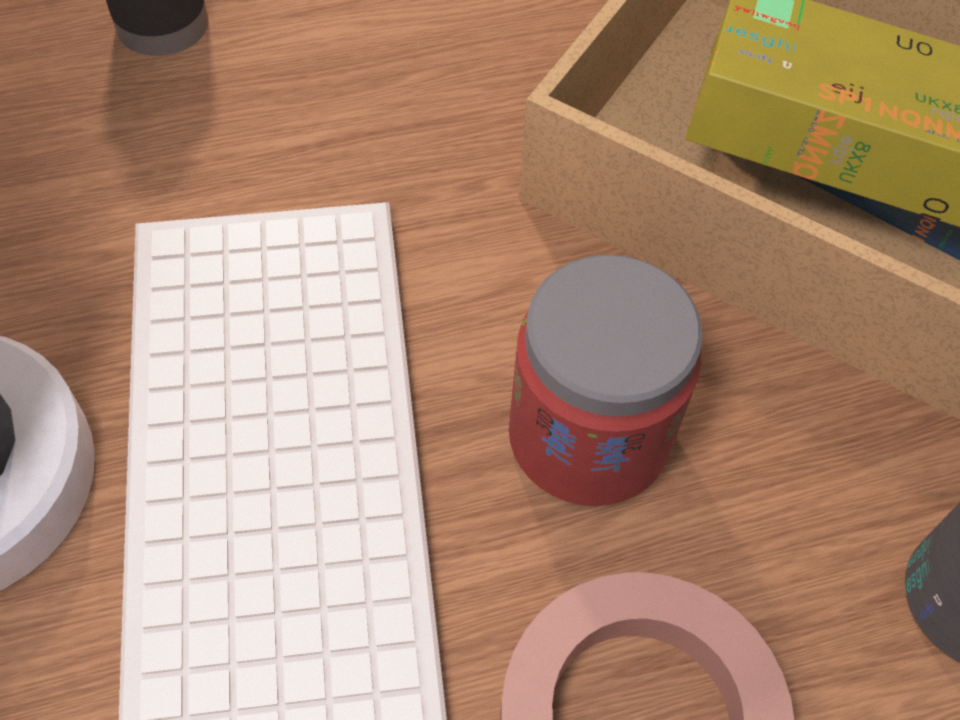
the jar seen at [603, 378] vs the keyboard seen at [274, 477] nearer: The jar
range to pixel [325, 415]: 52 centimetres
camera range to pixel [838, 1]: 64 centimetres
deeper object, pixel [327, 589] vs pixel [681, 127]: Pixel [681, 127]
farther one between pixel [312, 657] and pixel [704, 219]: Pixel [704, 219]
